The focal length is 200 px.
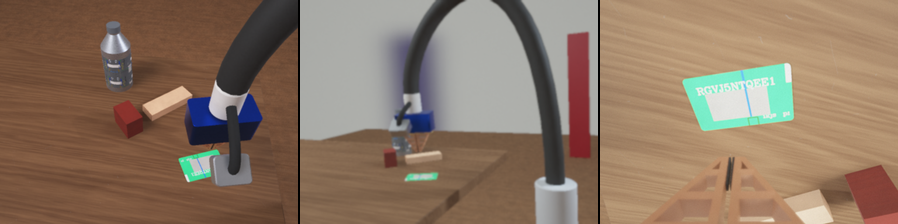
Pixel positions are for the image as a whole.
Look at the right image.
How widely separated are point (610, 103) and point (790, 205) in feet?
0.721

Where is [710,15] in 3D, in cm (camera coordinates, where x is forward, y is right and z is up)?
(13.2, -2.5, 6.4)

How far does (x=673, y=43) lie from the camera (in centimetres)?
14.3

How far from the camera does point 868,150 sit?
7.83 inches

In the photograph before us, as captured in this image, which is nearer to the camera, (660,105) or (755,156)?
(660,105)

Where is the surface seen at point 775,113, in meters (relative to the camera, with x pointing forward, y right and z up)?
(0.175, 0.024, -0.002)

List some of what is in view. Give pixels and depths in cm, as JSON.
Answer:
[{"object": "block", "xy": [805, 208], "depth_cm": 22.8}, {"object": "card", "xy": [742, 96], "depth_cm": 16.6}]

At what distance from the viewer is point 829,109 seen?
0.172 meters

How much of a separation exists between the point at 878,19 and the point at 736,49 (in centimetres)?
9.7

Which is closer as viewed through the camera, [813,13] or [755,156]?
[813,13]

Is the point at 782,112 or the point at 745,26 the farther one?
the point at 782,112

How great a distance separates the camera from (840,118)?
178mm

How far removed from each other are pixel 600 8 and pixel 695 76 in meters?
0.073

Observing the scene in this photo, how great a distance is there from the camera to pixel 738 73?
154mm

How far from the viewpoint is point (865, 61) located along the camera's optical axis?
0.147 meters

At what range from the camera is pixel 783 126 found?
0.604 ft

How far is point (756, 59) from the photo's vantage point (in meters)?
0.148

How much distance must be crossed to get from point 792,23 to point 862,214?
0.591 feet
